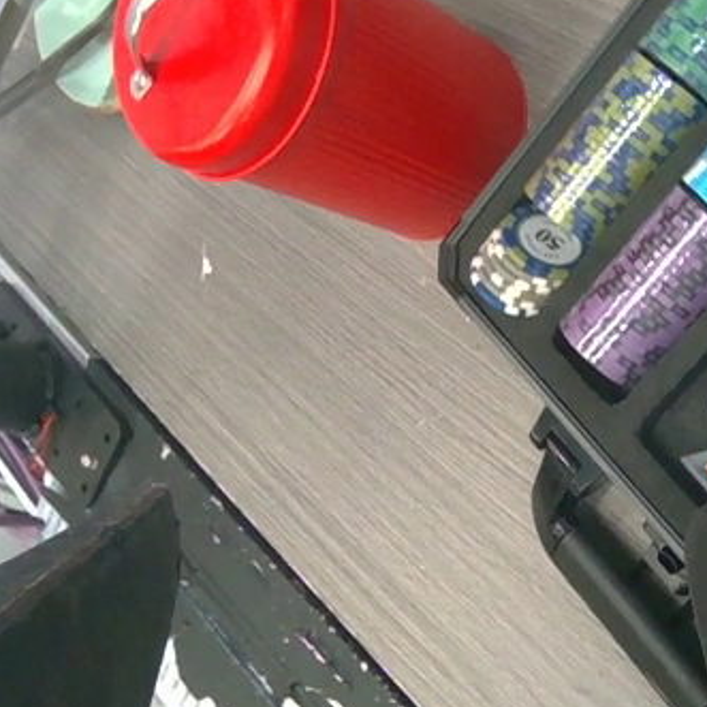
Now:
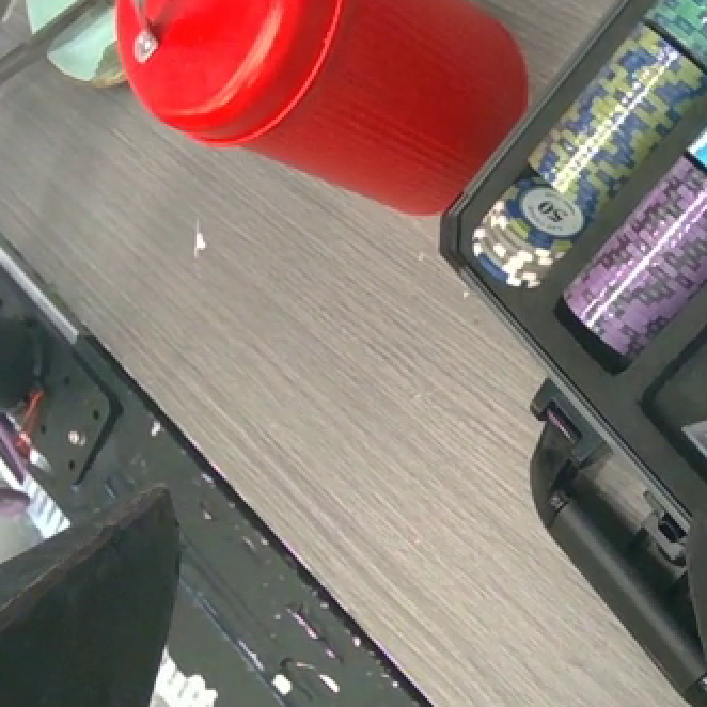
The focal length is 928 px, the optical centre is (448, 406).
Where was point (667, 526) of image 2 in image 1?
[667, 558]
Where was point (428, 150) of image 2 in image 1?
[426, 178]
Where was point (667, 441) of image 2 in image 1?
[666, 472]
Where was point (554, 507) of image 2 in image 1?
[556, 535]
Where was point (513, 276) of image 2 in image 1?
[511, 305]
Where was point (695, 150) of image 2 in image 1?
[689, 179]
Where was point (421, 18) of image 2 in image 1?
[415, 48]
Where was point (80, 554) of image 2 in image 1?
on the gripper
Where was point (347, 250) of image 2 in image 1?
[350, 275]
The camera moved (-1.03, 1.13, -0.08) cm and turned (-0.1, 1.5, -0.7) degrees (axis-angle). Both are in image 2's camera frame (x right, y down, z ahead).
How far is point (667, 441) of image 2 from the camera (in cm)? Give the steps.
Match in image 1: (666, 472)
Lens distortion: small
Without the rotation = (666, 472) rotated by (0.1, -1.5, 0.7) degrees = (640, 472)
Shift in y = 472 − 441 = 31 px
Pixels from centre = 472 − 406 = 66 px
Depth = (focal length × move down − pixels from centre × move ahead) ÷ shift = (928 × 1.13 − 66 × (-0.08)) ÷ 31 = (1048.64 − (-5.28)) ÷ 31 = 1053.92 ÷ 31 = 34.0 cm
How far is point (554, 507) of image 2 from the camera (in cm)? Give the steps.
Match in image 1: (556, 535)
Lens distortion: small
Without the rotation = (556, 535) rotated by (0.1, -1.5, 0.7) degrees = (530, 534)
Shift in y = 534 − 507 = 27 px
Pixels from centre = 534 − 406 = 128 px
Depth = (focal length × move down − pixels from centre × move ahead) ÷ shift = (928 × 1.13 − 128 × (-0.08)) ÷ 27 = (1048.64 − (-10.24)) ÷ 27 = 1058.88 ÷ 27 = 39.2 cm
